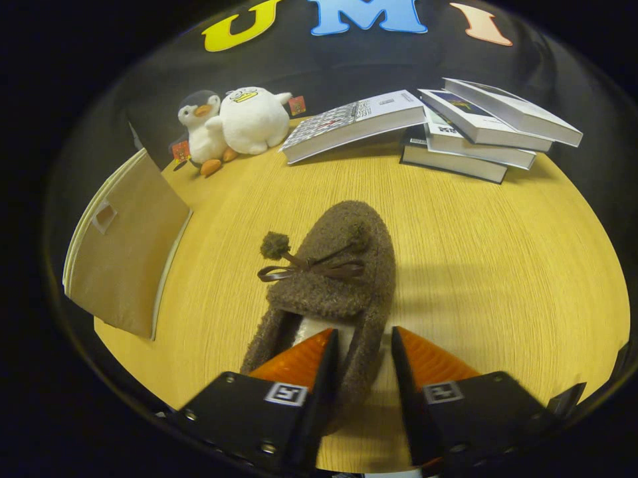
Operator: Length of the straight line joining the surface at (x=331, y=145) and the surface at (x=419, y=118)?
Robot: 14.5 centimeters.
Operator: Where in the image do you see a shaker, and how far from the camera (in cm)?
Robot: Not found.
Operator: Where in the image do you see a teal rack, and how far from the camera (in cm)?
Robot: Not in the image.
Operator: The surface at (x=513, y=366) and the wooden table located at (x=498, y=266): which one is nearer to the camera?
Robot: The surface at (x=513, y=366).
